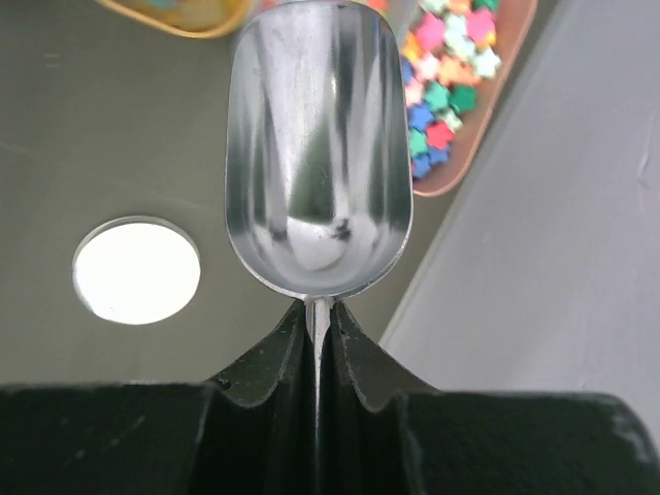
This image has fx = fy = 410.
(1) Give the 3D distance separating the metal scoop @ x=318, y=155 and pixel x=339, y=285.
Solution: 3.2 centimetres or so.
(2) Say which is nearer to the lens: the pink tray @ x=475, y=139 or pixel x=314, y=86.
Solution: That's pixel x=314, y=86.
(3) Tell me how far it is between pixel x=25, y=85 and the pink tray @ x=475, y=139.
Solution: Best guess: 31.8 centimetres.
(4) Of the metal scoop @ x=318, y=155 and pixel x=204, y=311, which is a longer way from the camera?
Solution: Pixel x=204, y=311 sits farther back.
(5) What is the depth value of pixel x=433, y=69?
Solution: Estimated at 31.9 centimetres.
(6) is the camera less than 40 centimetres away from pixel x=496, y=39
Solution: yes
